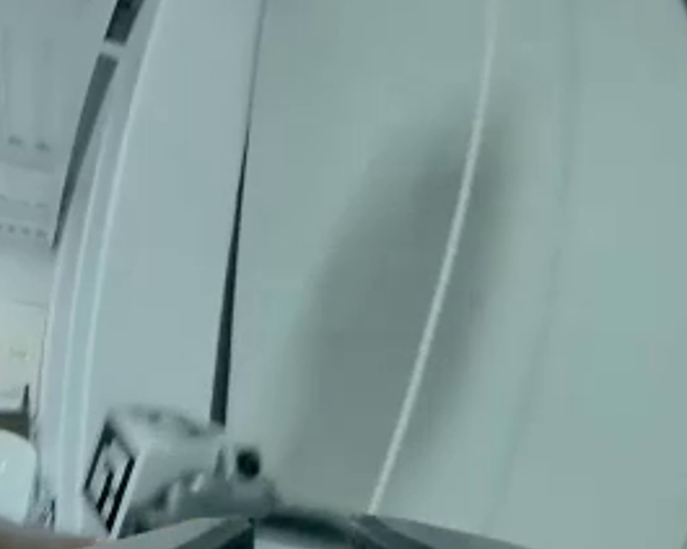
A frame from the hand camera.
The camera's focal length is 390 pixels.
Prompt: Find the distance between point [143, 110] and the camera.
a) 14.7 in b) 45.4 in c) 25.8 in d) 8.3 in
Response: c

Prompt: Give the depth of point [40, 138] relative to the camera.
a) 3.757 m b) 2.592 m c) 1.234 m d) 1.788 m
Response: b

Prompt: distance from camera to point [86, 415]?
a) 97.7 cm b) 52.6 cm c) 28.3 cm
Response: b

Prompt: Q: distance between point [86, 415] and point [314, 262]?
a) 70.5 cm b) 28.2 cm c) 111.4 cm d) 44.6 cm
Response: d

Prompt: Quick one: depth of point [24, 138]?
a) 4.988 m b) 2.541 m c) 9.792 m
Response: b

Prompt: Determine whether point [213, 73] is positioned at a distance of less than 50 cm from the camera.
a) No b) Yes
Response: a

